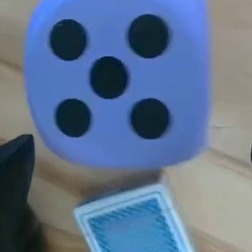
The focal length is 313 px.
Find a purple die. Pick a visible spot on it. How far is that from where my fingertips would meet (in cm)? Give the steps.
Where the fingertips would meet: at (145, 145), depth ~ 11.0 cm
Purple die: at (116, 74), depth ~ 12.5 cm
Ahead = object depth - fingertip depth = 12.5 - 11.0 = 1.5 cm
Right of the fingertips ~ -1.0 cm
Down from the fingertips ~ -2.6 cm
Distance = sqrt(ahead**2 + right**2 + down**2) = sqrt(1.5**2 + (-1.0)**2 + (-2.6)**2) = 3.2 cm
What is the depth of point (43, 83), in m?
0.131
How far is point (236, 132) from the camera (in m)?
0.198
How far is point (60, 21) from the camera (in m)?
0.127
